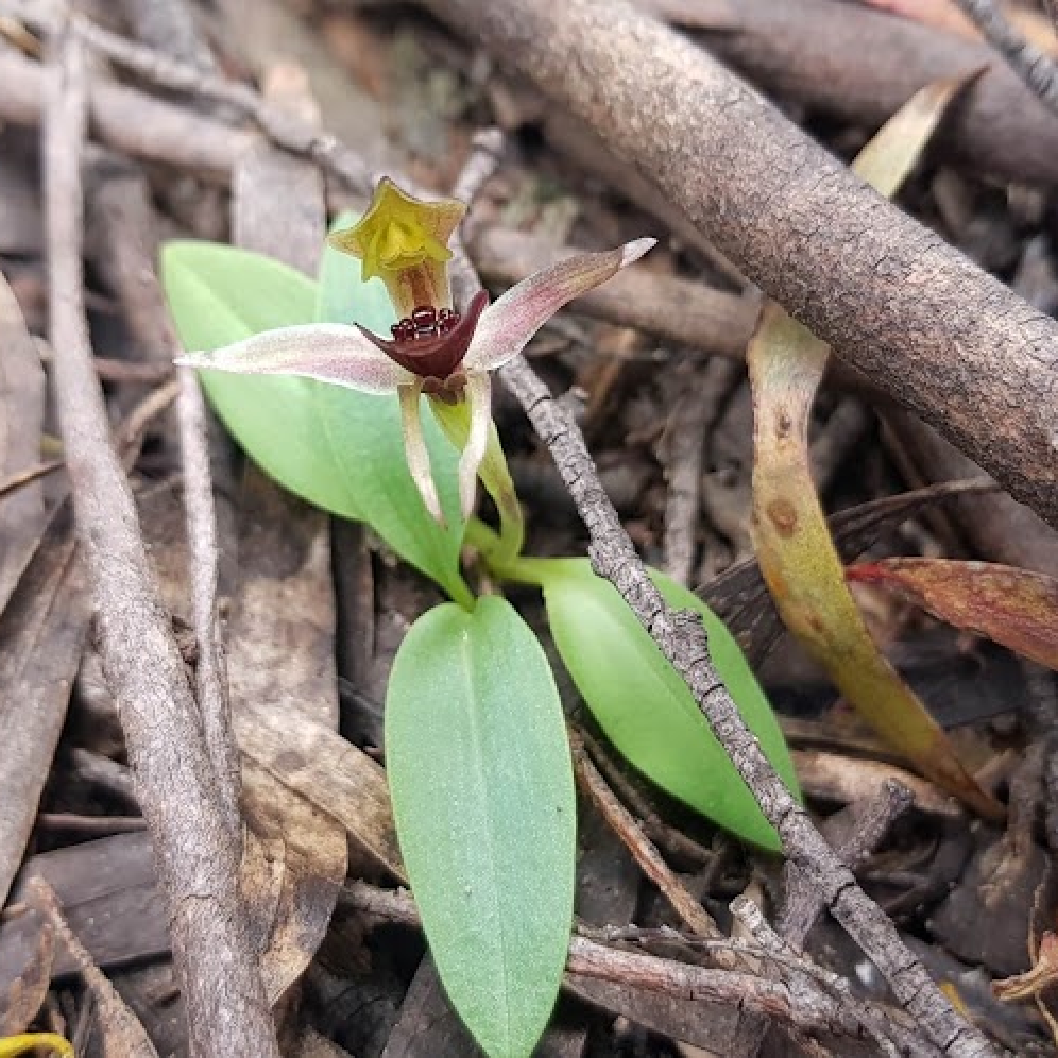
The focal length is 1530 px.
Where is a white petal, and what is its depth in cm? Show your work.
Location: (309, 357)
Endpoints: (177, 360), (413, 374)
Size in the image = √((413 − 177)² + (374 − 360)²) = 236 px
True size ≈ 1.8 cm
Distance from the camera = focal length × true size / size in the image = 1530 × 1.8 / 236 = 11.7 cm
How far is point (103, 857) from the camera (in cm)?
12.2
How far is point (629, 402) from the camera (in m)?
0.15
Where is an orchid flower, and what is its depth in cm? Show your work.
Location: (425, 332)
Endpoints: (179, 362), (653, 245)
Size in the image = √((653 − 179)² + (362 − 245)²) = 488 px
True size ≈ 3.6 cm
Distance from the camera = focal length × true size / size in the image = 1530 × 3.6 / 488 = 11.3 cm
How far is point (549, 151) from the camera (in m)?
0.17
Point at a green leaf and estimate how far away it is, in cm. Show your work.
Location: (311, 413)
Endpoints: (173, 243), (468, 595)
Size in the image = √((468 − 173)² + (595 − 243)²) = 459 px
True size ≈ 4.0 cm
Distance from the camera = focal length × true size / size in the image = 1530 × 4.0 / 459 = 13.3 cm
